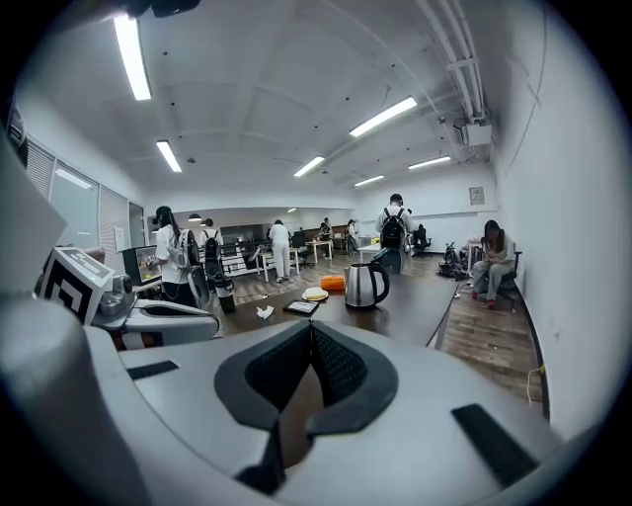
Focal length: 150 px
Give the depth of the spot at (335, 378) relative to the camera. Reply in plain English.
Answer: 0.077 m.
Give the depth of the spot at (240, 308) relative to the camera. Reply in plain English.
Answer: 0.623 m.
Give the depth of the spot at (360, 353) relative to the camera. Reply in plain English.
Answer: 0.065 m.
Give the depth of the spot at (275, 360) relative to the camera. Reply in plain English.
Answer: 0.070 m.
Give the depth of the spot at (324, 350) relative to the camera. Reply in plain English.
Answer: 0.090 m.
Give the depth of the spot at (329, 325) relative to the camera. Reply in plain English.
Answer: 0.100 m.
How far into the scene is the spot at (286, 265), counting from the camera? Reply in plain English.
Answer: Depth: 3.126 m.
